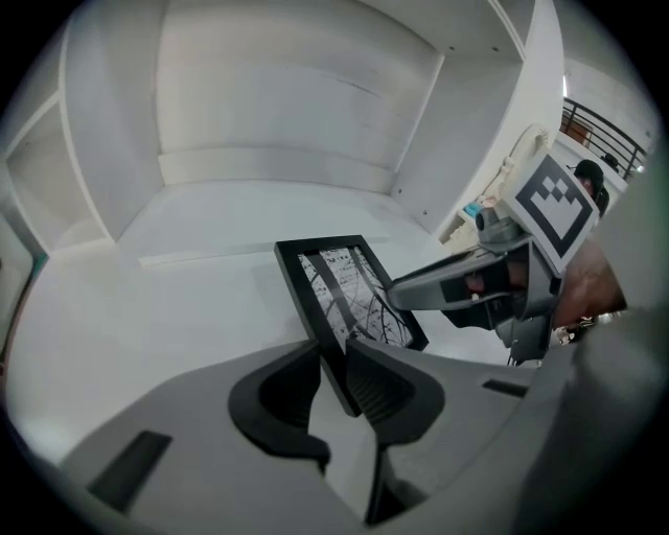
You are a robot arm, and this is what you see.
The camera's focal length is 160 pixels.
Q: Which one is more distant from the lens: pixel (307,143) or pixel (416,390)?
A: pixel (307,143)
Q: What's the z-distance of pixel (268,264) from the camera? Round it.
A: 20 cm
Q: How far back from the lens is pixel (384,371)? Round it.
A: 7 cm
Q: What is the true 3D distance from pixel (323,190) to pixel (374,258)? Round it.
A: 30 cm
